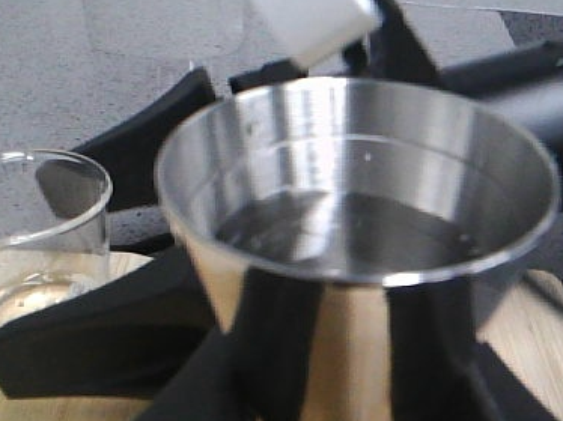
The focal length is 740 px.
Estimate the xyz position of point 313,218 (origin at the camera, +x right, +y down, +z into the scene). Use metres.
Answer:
(0.005, 0.001, 0.113)

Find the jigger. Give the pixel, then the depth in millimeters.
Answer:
(356,221), 113 millimeters

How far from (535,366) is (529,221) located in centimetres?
19.1

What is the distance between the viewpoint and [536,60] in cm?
22.2

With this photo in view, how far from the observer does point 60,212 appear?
25.4cm

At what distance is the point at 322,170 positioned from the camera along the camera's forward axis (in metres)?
0.112

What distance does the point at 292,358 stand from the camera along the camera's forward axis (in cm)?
8.2

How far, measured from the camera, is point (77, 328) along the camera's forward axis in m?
0.207

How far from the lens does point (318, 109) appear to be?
109mm

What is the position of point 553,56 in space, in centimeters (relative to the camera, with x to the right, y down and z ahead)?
(8.4, -4.8, 22.2)

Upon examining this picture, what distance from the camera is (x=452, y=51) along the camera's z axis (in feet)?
1.833

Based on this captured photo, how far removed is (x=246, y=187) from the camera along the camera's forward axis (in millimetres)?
108

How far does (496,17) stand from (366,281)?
617mm

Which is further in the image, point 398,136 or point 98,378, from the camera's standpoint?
point 98,378

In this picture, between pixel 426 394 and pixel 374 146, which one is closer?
pixel 426 394

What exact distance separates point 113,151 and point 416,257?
0.184 m

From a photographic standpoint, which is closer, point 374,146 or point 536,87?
point 374,146

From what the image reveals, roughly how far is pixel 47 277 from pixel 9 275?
0.010 meters
